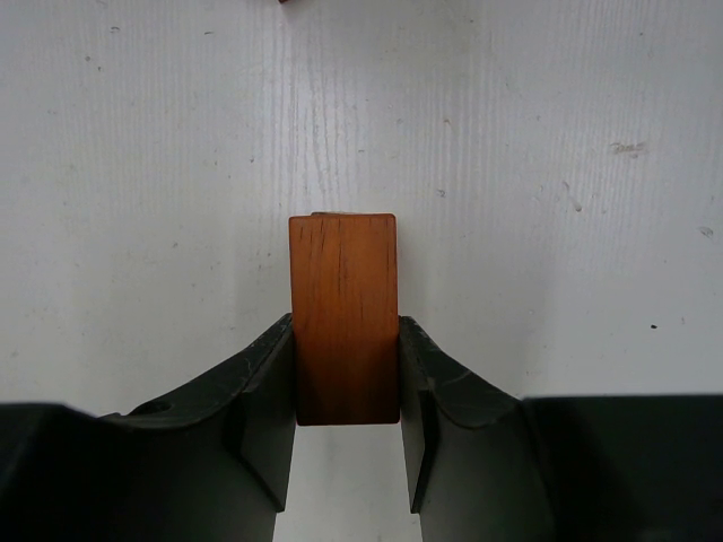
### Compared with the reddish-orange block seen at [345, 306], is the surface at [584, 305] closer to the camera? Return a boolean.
False

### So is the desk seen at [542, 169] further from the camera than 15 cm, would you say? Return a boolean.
True

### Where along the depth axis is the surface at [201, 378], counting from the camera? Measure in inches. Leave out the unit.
3.6

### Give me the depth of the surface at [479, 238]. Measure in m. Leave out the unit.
0.208

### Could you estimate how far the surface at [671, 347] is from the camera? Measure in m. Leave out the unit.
0.211

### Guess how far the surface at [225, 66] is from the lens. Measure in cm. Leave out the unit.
20.3

